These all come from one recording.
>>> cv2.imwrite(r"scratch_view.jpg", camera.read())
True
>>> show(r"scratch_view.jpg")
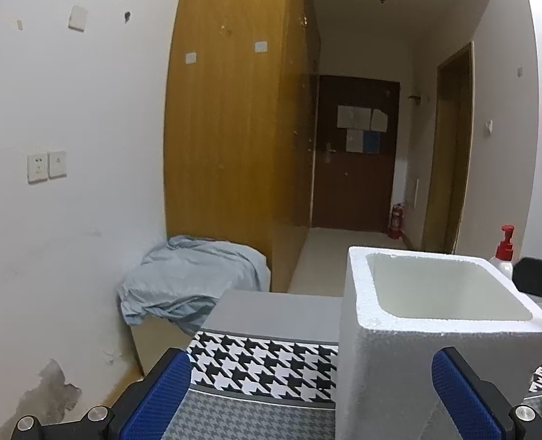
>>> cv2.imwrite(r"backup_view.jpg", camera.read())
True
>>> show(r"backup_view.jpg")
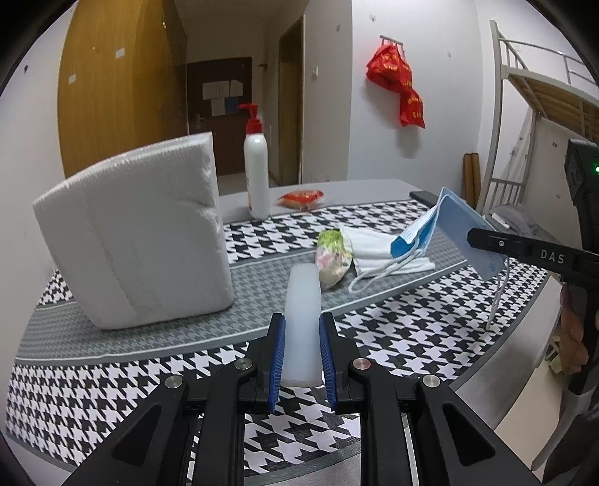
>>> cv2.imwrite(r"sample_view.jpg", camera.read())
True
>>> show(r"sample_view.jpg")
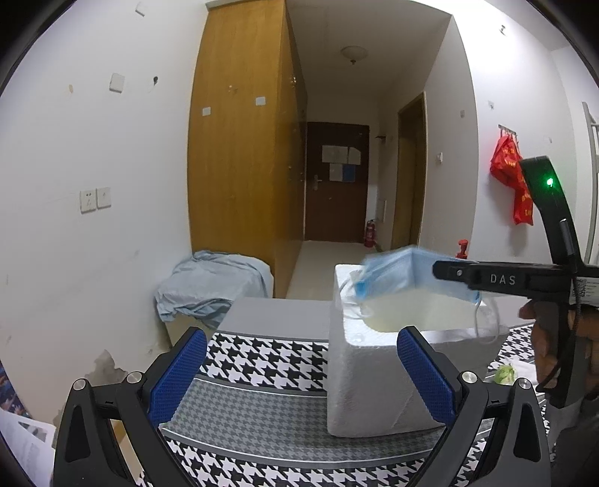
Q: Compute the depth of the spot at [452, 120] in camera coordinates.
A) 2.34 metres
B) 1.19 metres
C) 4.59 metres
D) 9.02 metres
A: B
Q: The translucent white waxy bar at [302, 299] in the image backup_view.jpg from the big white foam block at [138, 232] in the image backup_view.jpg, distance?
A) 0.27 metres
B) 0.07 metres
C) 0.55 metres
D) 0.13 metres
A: D
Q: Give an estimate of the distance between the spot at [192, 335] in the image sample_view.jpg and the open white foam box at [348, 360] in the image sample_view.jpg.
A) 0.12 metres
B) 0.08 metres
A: A
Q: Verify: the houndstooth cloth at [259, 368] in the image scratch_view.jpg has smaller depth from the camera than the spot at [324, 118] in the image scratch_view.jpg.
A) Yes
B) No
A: A
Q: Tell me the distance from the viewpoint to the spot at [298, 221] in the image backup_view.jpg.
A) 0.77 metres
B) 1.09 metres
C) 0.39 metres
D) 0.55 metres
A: C
